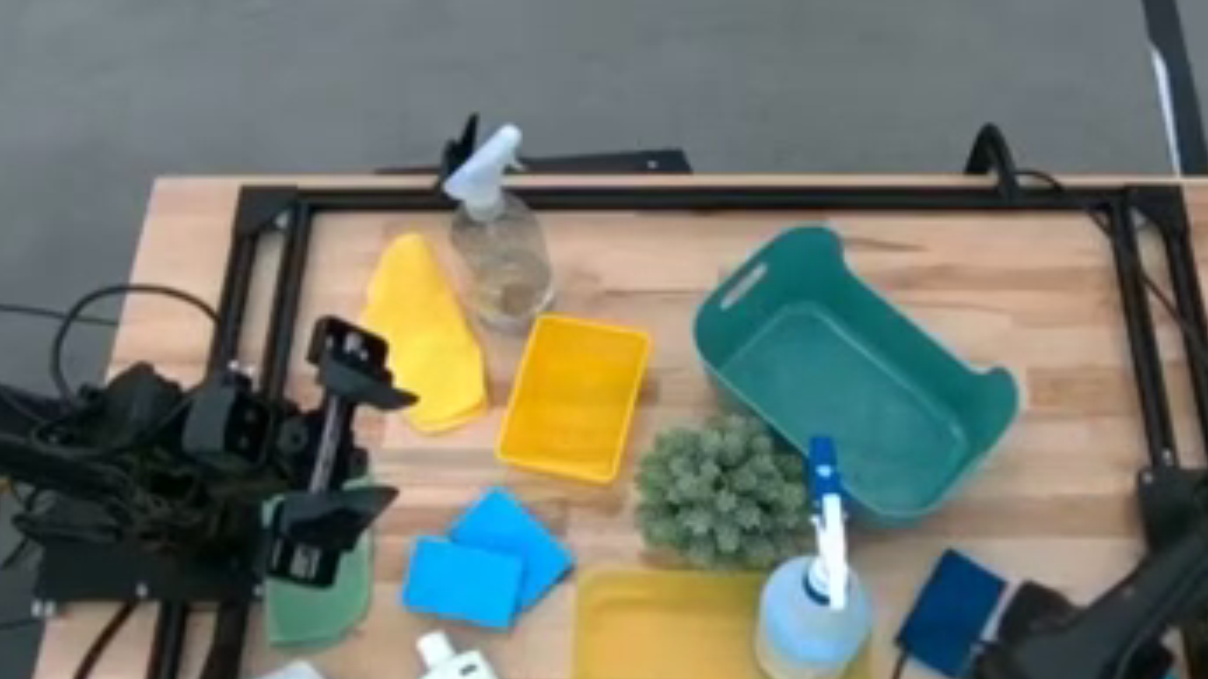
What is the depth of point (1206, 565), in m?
0.647
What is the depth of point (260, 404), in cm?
73.9
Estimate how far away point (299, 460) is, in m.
0.745
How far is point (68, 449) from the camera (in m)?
0.796
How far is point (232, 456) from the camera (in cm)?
71.6
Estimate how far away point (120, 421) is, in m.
0.730
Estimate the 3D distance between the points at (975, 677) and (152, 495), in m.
0.584
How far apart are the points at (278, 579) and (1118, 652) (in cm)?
52.4
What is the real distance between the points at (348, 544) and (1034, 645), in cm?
44.8
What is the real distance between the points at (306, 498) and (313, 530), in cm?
2.3
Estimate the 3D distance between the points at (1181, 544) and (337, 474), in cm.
54.4
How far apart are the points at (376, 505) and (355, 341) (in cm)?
13.2
